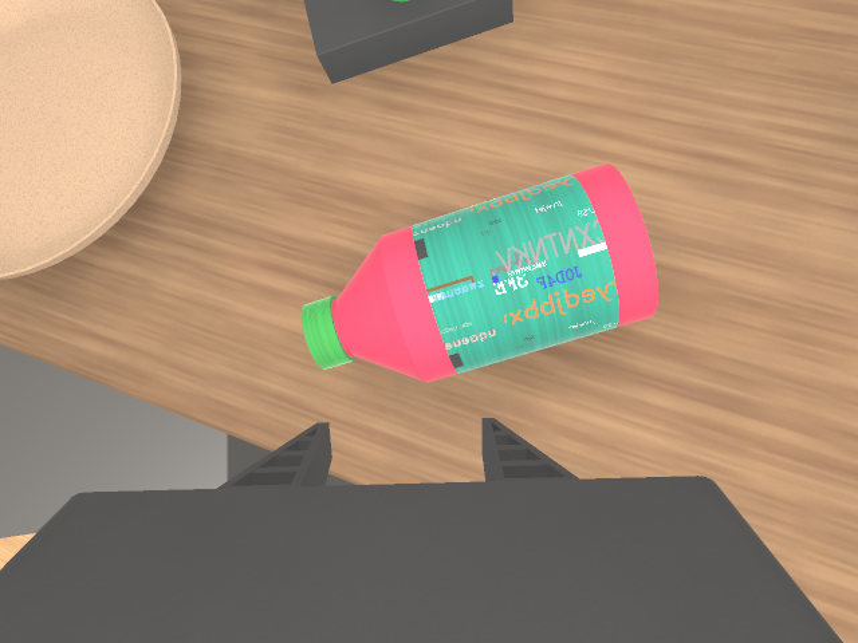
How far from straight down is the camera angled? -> 17°
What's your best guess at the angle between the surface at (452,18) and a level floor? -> 90°
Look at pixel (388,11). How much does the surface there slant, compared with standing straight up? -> 90°
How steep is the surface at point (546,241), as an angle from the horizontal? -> 2°
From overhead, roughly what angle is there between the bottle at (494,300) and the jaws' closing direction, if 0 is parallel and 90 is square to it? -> 13°
